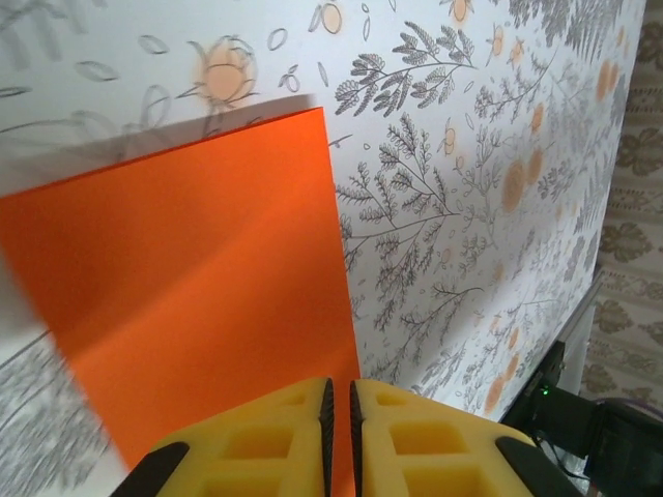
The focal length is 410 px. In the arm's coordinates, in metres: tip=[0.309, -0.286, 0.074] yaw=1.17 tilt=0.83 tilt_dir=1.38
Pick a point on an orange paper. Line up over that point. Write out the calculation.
Orange paper: pixel (180, 269)
Going straight down, the gripper lands at: (216, 324)
Error right in the picture ≈ -0.010 m
Error up in the picture ≈ 0.021 m
Picture right, in the arm's axes = (cos(yaw), sin(yaw)) = (cos(1.17), sin(1.17)) = (0.390, 0.921)
Picture up, in the arm's axes = (-sin(yaw), cos(yaw)) = (-0.921, 0.390)
Move = error right × picture right + error up × picture up = -0.010 × (0.390, 0.921) + 0.021 × (-0.921, 0.390) = (-0.023, -0.001) m
Target = tip + move = (0.309, -0.286) + (-0.023, -0.001) = (0.286, -0.287) m
Length of the move = √((-0.023)² + (-0.001)²) = 0.023 m
Lined up before the move (within 0.02 m)? 0.023 ≥ 0.02, so no
